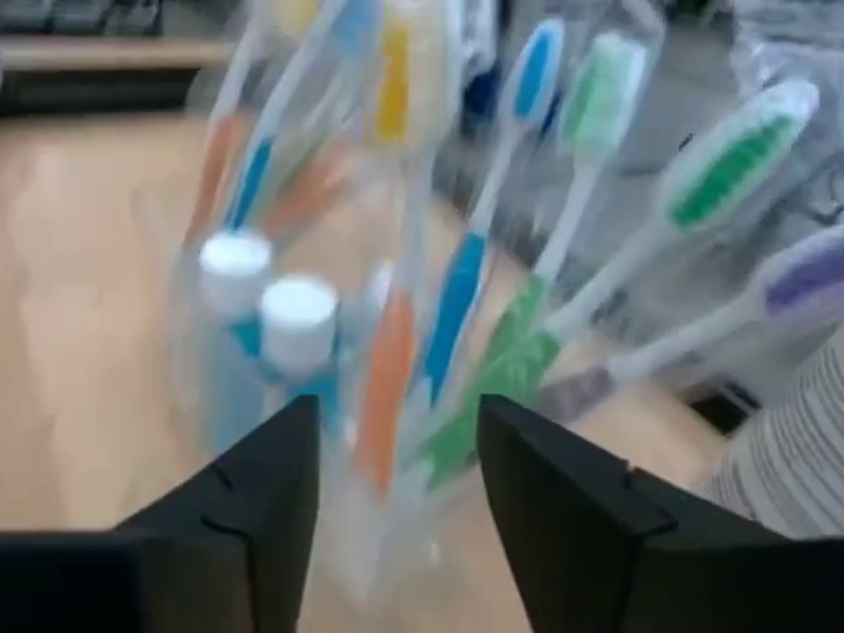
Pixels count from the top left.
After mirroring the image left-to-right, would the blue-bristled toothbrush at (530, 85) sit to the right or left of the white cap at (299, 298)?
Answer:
left
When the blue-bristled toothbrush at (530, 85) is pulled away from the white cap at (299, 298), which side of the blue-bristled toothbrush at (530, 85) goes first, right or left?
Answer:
right
